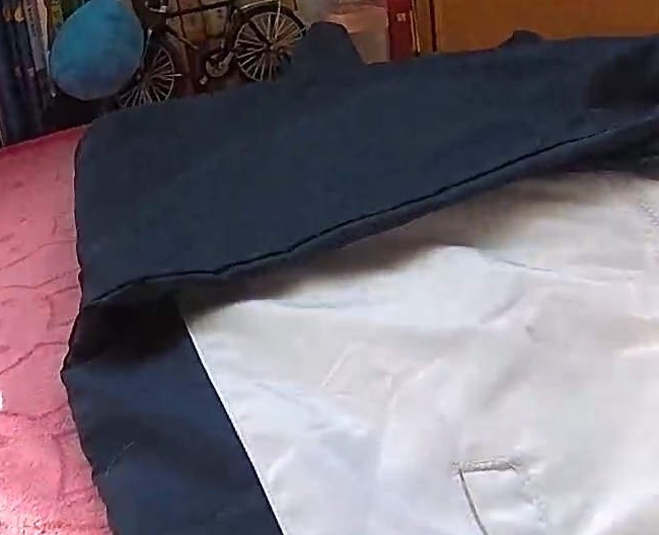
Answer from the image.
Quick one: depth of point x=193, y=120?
It's 15.6 in away.
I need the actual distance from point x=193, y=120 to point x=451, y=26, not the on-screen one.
It's about 11.9 in.
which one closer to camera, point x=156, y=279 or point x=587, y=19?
Point x=156, y=279, it seems.
